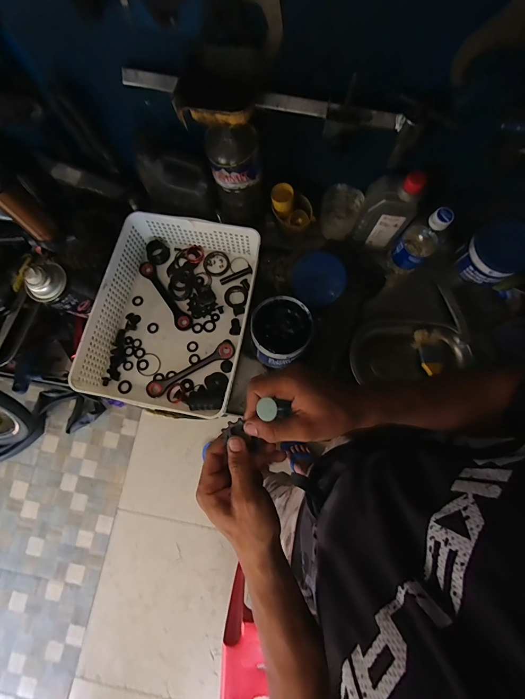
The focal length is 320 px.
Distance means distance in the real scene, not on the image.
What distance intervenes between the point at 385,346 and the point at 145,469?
1190mm

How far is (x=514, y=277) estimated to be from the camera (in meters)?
0.589

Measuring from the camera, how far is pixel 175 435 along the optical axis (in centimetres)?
135.8

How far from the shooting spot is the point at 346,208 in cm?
61.6

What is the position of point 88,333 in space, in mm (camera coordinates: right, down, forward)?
(-278, -25, 512)

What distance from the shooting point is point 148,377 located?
567 millimetres

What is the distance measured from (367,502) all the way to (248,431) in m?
0.155

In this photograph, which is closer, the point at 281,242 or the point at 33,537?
the point at 281,242

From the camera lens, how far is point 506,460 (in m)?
0.245

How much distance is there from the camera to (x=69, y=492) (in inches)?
53.84

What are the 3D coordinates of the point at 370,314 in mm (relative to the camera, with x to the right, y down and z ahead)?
(210, -68, 619)

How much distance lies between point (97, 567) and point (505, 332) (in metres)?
1.615

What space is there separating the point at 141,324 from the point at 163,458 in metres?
0.952

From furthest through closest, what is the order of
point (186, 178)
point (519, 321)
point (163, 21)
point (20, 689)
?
point (20, 689) > point (519, 321) > point (186, 178) > point (163, 21)

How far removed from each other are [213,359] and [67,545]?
1.315 m

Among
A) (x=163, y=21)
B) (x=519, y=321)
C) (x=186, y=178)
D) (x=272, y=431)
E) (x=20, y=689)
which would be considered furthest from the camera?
(x=20, y=689)

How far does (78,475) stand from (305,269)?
1357 mm

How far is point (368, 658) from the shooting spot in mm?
221

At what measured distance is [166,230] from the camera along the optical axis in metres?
0.595

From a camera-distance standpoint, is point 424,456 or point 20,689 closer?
point 424,456

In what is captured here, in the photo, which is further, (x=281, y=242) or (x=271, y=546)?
(x=281, y=242)

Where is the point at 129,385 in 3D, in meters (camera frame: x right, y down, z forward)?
(-0.234, 0.063, 0.563)

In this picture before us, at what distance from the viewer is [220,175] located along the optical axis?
1.481ft
